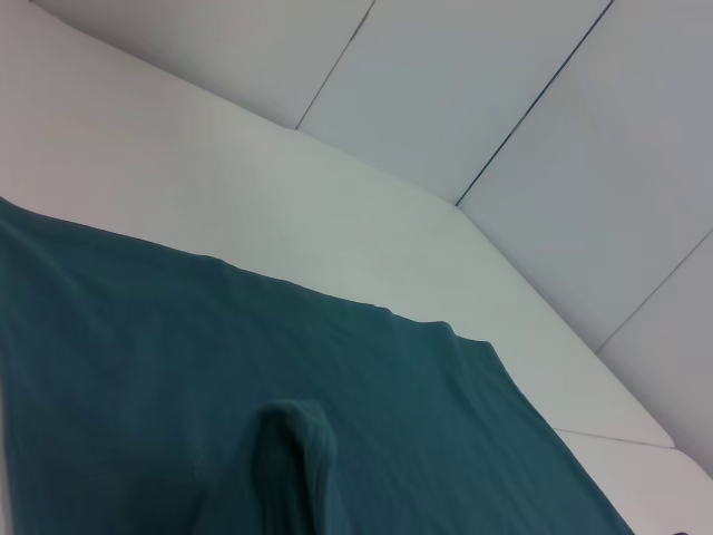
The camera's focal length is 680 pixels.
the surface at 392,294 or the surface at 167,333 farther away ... the surface at 392,294
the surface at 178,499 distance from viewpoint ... 0.33 m
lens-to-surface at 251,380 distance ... 0.44 m
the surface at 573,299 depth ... 1.08 m
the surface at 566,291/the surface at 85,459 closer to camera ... the surface at 85,459
